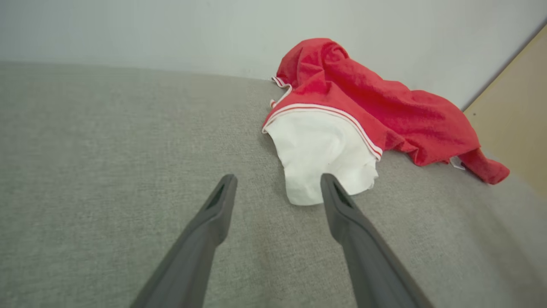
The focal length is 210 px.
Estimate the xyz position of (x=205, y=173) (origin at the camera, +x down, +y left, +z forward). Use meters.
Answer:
(0.020, 0.053, 0.173)

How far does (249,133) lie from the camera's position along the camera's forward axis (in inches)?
8.93

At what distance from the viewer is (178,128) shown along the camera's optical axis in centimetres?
20.5

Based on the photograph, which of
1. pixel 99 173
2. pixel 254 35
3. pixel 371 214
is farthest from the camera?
pixel 254 35

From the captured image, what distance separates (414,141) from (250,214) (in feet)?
0.770

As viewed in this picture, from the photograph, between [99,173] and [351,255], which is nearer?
[351,255]

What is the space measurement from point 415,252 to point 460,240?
68mm

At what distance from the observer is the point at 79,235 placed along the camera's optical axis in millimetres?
118

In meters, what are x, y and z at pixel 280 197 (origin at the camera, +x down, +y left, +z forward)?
(0.040, -0.007, 0.175)

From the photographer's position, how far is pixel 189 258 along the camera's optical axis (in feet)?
0.212

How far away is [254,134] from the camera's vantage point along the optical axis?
9.01 inches

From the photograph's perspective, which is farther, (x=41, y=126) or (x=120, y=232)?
(x=41, y=126)

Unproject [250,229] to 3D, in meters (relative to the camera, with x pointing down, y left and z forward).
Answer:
(0.057, 0.015, 0.149)

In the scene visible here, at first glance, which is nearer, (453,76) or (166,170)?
(166,170)

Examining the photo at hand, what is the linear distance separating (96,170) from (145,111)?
0.084 m

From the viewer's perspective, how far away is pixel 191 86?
276mm

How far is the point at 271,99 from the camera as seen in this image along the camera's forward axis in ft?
0.973

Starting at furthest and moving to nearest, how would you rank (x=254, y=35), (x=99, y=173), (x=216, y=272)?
1. (x=254, y=35)
2. (x=99, y=173)
3. (x=216, y=272)

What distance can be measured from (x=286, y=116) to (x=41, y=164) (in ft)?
0.625

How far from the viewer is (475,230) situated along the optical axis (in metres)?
0.217

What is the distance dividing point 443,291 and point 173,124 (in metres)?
0.271

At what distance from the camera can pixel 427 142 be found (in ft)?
0.870

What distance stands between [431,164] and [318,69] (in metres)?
0.206
